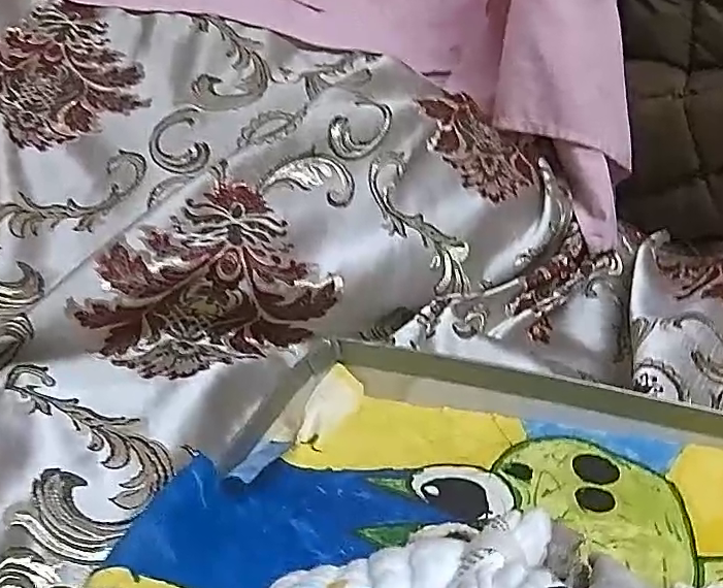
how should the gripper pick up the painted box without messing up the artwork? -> hold it by the rim, keep it level
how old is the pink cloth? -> can't tell from a photo
Guess how far the surface at x=253, y=232 is from the lens. Give it in cm. Reply in plain English. -> It's 49 centimetres away.
What's the camera's distance to the box @ x=613, y=390? Give it in cm. Reply in plain English. -> About 40 centimetres.
Need depth of the surface at x=196, y=100 from the camera. Give it in cm. Reply in plain English. -> The surface at x=196, y=100 sits about 59 centimetres away.
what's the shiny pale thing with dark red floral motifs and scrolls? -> patterned fabric
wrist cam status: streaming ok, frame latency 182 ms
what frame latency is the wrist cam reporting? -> 182 ms
